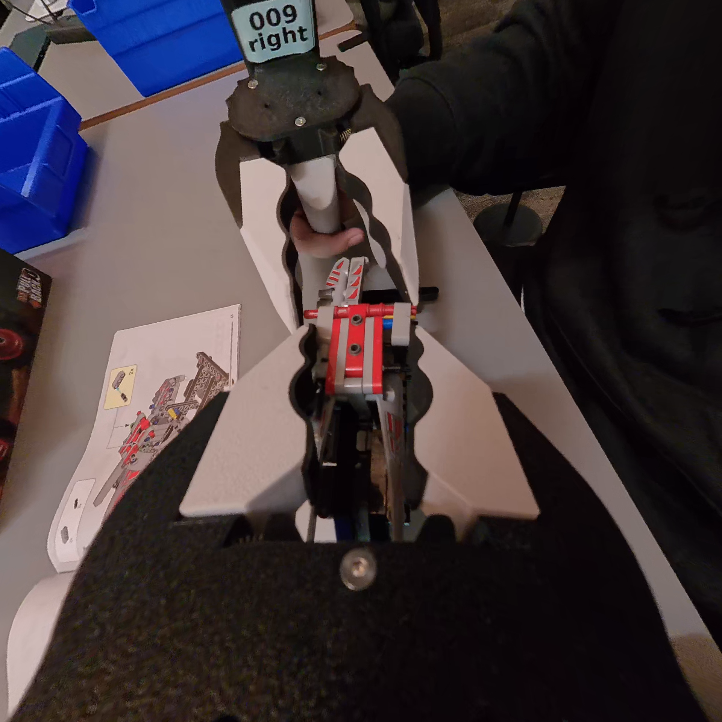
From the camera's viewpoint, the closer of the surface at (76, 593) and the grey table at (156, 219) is the surface at (76, 593).
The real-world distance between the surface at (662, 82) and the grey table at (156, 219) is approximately 17.2 inches.
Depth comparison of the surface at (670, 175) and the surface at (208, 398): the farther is the surface at (208, 398).
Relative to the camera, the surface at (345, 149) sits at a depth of 6.4 inches.
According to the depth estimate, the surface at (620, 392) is 7.3 inches from the camera.
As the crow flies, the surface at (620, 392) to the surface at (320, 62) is 10.3 inches.
